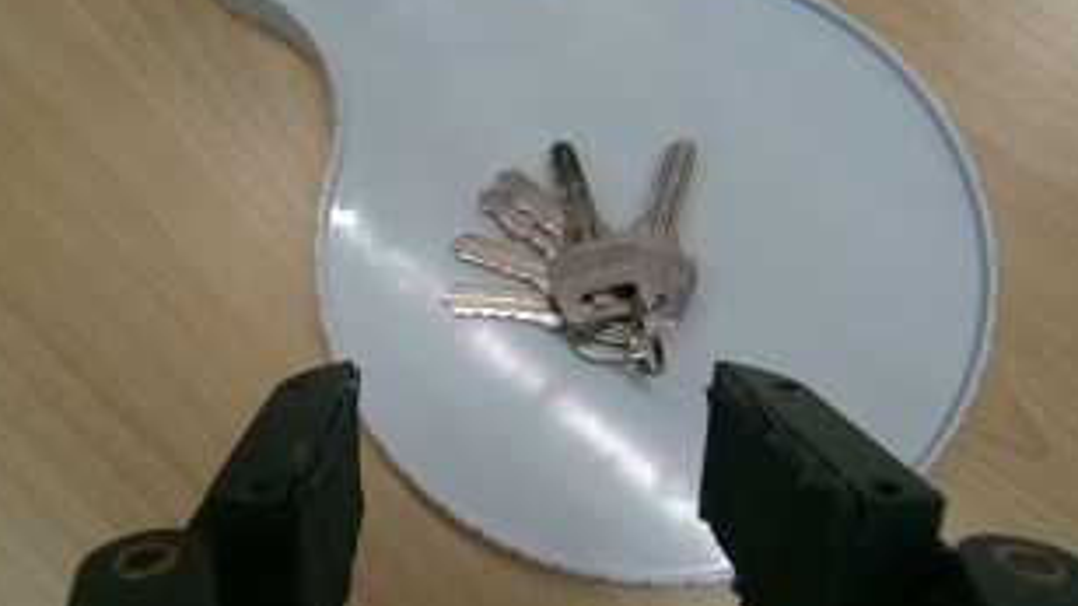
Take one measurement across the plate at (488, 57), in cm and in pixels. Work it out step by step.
Physical size ~ 16.9 cm
Opposite edges: (320, 271), (992, 271)
Size in pixels = 992 - 320 = 672 px
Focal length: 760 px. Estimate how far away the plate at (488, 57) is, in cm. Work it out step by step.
Depth = focal length * physical size / size in pixels = 760 * 16.9 / 672 = 19.1 cm
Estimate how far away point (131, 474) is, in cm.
19.7
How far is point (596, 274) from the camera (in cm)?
18.6
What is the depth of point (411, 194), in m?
0.198
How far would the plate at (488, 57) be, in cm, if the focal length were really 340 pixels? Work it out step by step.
Depth = focal length * physical size / size in pixels = 340 * 16.9 / 672 = 8.6 cm
